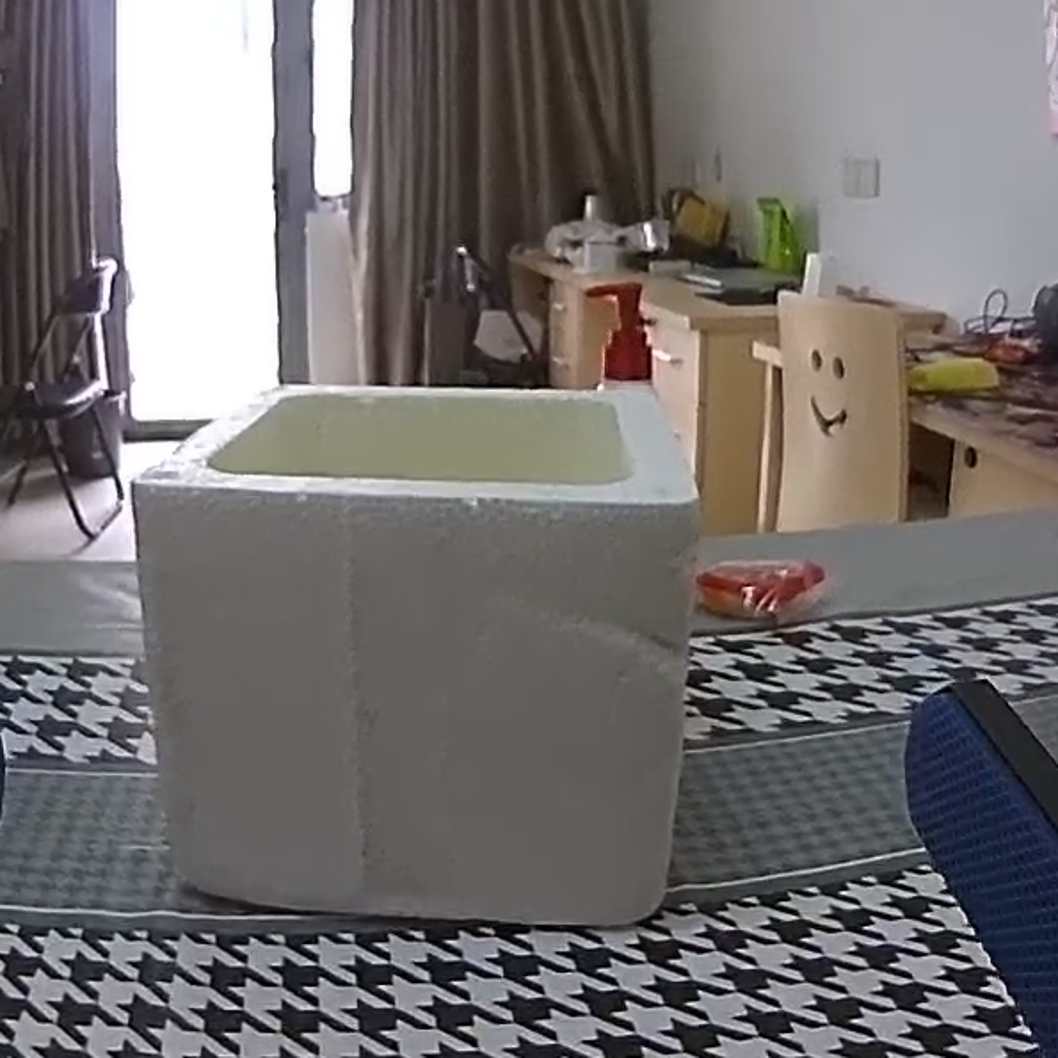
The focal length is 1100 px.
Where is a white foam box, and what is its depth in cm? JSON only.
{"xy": [418, 612], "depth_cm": 33.3}
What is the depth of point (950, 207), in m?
2.117
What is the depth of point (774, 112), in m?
2.976
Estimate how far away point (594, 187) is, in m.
4.091
